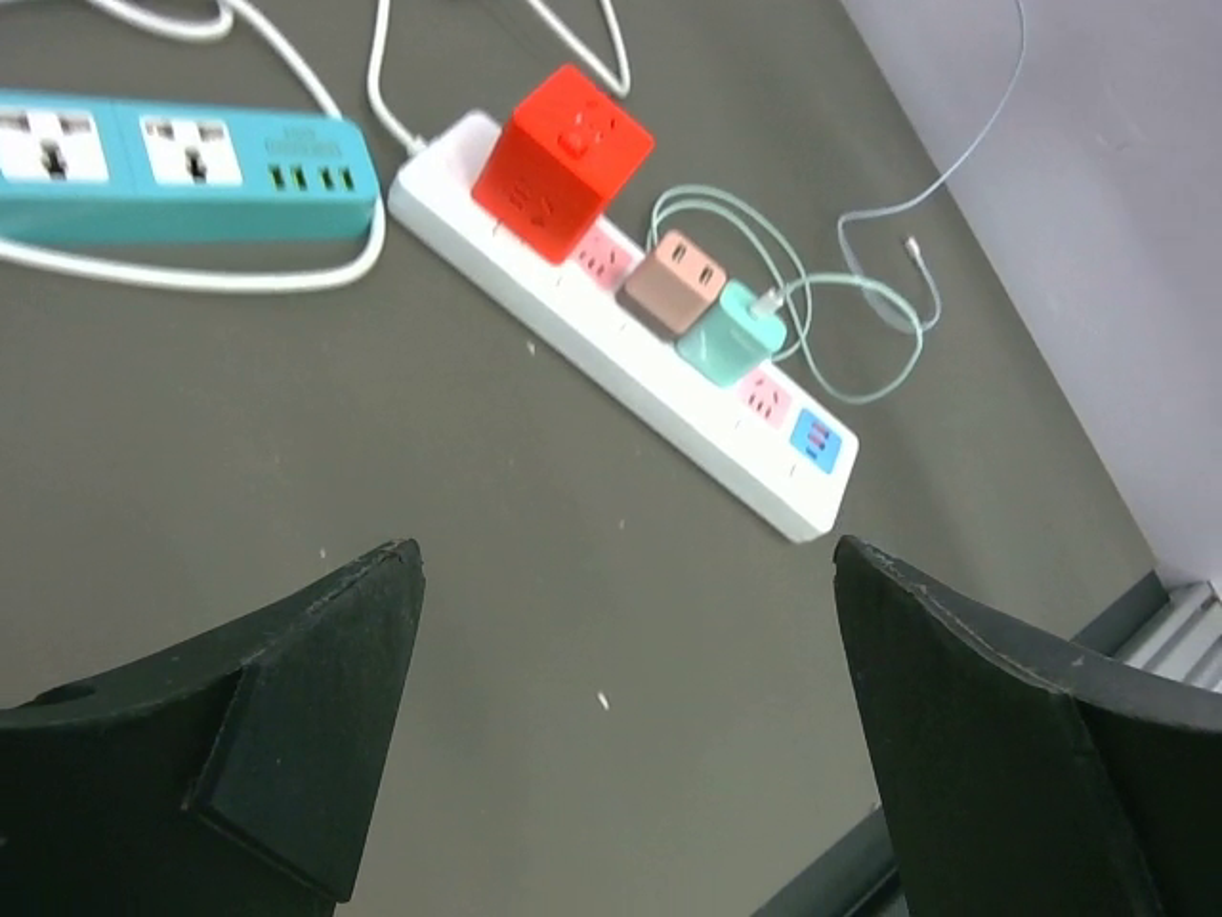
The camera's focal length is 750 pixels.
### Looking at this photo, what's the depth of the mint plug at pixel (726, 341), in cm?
39.4 cm.

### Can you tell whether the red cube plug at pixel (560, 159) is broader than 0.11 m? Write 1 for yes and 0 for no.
0

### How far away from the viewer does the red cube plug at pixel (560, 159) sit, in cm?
34.6 cm.

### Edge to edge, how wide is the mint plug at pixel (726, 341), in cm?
4.0 cm.

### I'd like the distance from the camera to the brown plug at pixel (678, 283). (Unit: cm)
37.8 cm.

